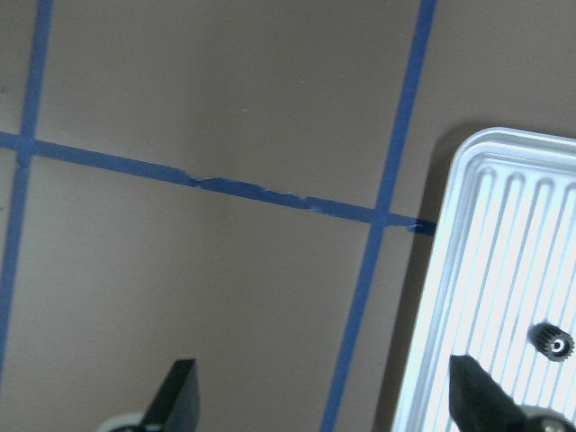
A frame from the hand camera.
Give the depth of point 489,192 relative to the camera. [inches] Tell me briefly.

Along the camera's viewing axis, point 489,192 is 10.9 inches out.

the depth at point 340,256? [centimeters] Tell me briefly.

From the lens, point 340,256 is about 28.4 centimeters away.

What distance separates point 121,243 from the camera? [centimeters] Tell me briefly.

Point 121,243 lies at roughly 28.3 centimeters from the camera.

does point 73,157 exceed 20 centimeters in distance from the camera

Yes

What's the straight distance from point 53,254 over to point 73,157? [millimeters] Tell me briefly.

Taking depth into account, point 53,254 and point 73,157 are 67 millimeters apart.

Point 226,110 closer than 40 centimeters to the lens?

Yes

